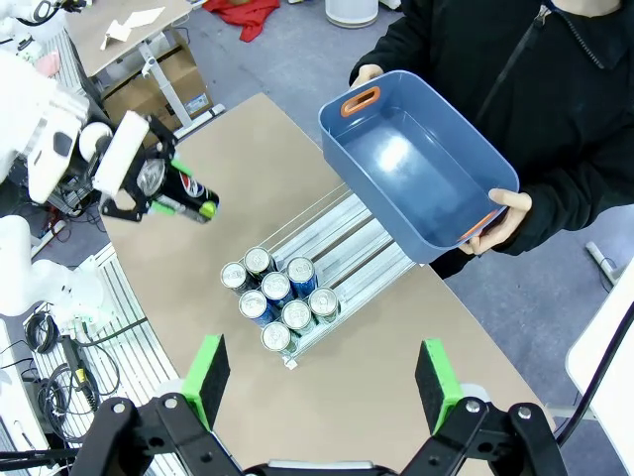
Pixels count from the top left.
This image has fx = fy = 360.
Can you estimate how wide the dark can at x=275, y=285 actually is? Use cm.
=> Close to 5.2 cm.
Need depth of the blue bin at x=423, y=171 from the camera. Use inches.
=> I'd say 23.0 in.
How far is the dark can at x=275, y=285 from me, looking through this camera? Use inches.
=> 25.1 in.
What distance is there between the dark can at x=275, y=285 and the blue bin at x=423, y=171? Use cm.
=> It comes to 32.9 cm.
